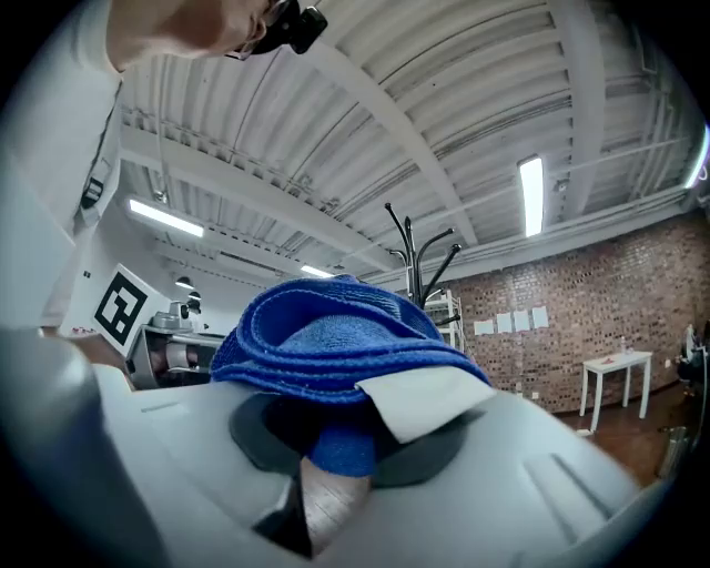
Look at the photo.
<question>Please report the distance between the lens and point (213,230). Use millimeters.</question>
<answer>2457 millimeters, roughly.</answer>
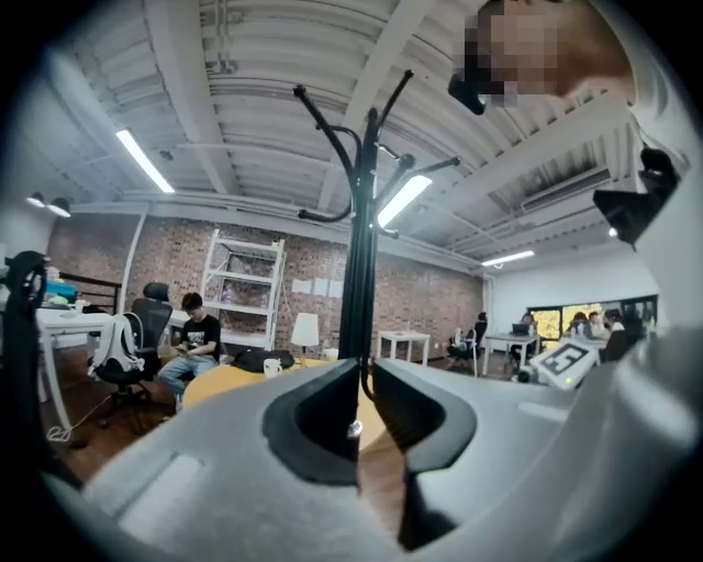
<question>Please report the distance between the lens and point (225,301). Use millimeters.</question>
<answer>1673 millimeters, roughly.</answer>
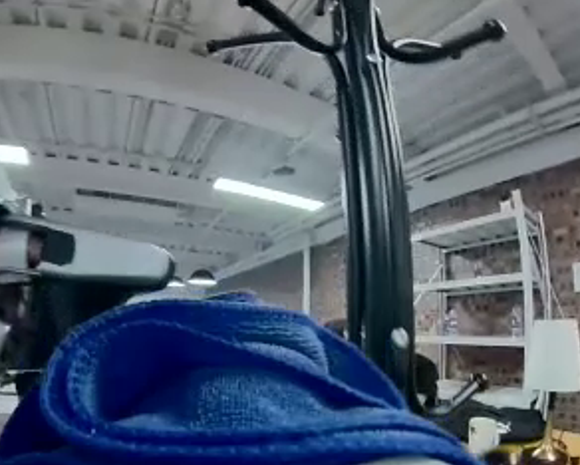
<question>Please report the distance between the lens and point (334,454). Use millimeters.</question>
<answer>59 millimeters, roughly.</answer>
